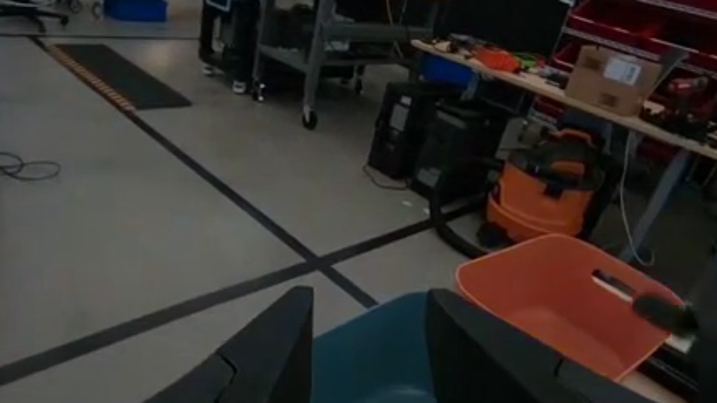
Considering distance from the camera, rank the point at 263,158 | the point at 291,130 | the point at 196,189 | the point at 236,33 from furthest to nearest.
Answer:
the point at 236,33, the point at 291,130, the point at 263,158, the point at 196,189

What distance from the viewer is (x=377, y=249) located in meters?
2.591

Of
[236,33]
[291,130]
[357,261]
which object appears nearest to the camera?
[357,261]

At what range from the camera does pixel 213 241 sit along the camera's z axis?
232.1 cm

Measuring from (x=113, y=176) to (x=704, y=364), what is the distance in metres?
2.669

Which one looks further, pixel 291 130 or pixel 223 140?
pixel 291 130

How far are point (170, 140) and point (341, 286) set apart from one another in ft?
5.068

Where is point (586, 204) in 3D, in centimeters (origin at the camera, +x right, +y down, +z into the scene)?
(116.5, 1.9, 281.2)

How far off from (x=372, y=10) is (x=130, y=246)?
9.047ft

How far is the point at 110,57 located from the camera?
4302mm

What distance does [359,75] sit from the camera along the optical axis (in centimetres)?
498.1

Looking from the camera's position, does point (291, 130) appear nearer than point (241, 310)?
No

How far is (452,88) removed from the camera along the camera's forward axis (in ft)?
11.401

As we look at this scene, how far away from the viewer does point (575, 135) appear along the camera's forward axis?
2812mm

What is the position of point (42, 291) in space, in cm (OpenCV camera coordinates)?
(-109.6, 31.0, 178.3)

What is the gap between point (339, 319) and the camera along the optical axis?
2055 mm

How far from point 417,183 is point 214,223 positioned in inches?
54.64

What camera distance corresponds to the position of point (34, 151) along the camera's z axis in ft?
8.628

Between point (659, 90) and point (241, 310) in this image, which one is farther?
point (659, 90)

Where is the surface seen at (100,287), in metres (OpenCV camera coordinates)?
(-0.932, 0.311, 1.873)

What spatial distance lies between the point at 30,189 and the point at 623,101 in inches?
110.22

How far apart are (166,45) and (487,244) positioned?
11.793 feet

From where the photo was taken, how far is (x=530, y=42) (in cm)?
455.7
